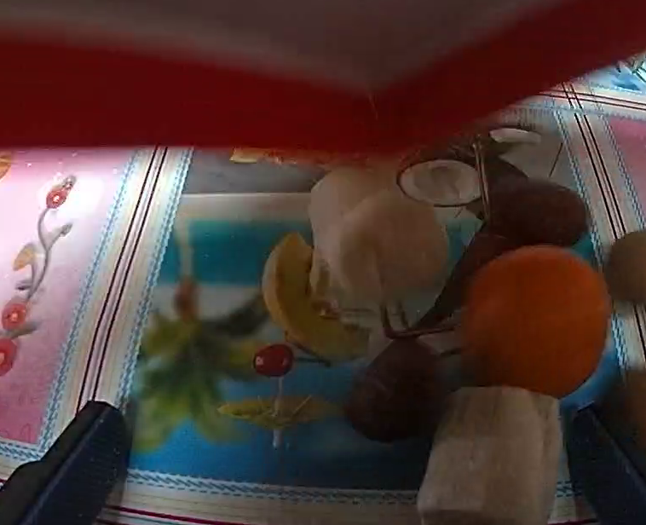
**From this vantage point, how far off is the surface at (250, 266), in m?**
0.138 metres from the camera.

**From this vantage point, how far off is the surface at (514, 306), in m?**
0.098 metres from the camera.

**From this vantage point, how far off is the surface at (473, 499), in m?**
0.081 metres from the camera.

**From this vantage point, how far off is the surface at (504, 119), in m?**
0.168 metres from the camera.

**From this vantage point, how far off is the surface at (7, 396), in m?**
0.116 metres from the camera.

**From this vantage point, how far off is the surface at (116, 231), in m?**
0.146 metres from the camera.

